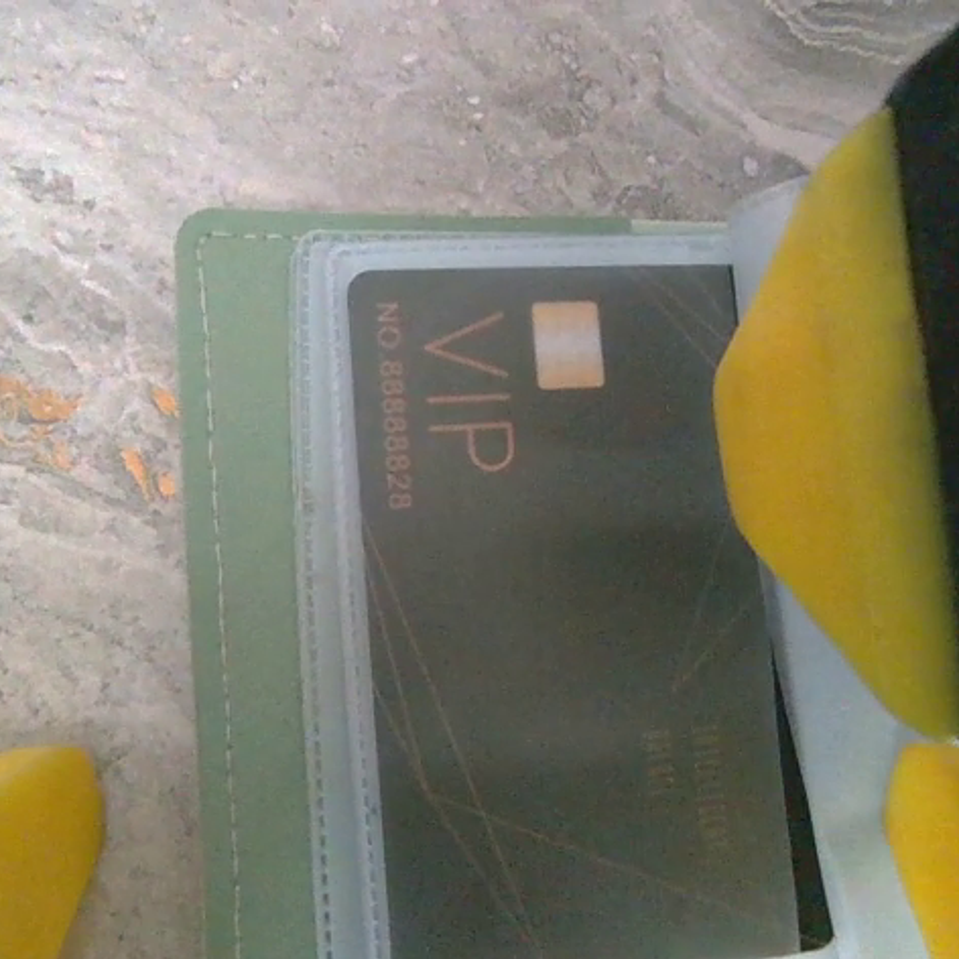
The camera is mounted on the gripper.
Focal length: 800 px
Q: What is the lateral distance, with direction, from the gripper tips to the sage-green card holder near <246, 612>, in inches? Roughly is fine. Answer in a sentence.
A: Compared with the fingertips, the sage-green card holder near <246, 612> sits off to the side by 1 inch to the left.
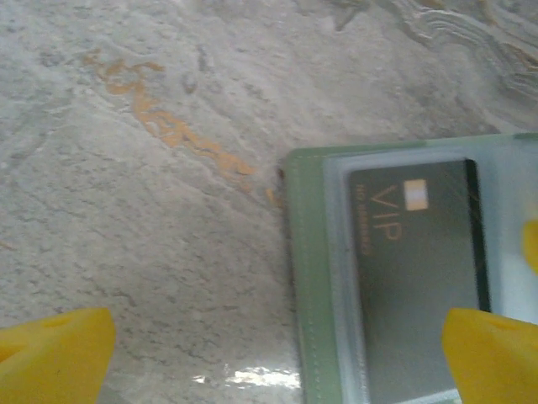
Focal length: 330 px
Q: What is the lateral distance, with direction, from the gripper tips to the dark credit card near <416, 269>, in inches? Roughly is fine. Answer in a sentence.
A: Compared with the fingertips, the dark credit card near <416, 269> sits off to the side by 2 inches to the right.
